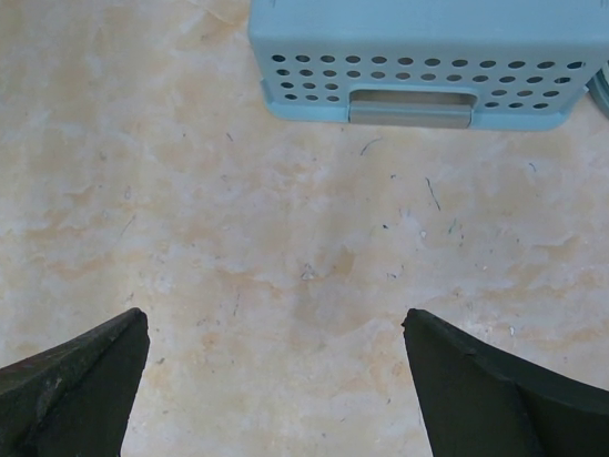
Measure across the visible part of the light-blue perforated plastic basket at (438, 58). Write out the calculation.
Real size ≈ 18.7 cm
Opposite edges: (256, 59), (607, 59)
Size in pixels = 607 - 256 = 351 px
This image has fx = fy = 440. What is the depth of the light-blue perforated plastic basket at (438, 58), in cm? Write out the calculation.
Distance = focal length · real size / size in pixels = 440 · 18.7 / 351 = 23.4 cm
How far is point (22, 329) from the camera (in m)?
0.35
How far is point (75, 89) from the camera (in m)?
0.35
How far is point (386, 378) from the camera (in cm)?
29.4
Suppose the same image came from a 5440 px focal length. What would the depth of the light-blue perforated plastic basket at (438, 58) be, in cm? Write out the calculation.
Distance = focal length · real size / size in pixels = 5440 · 18.7 / 351 = 289.8 cm
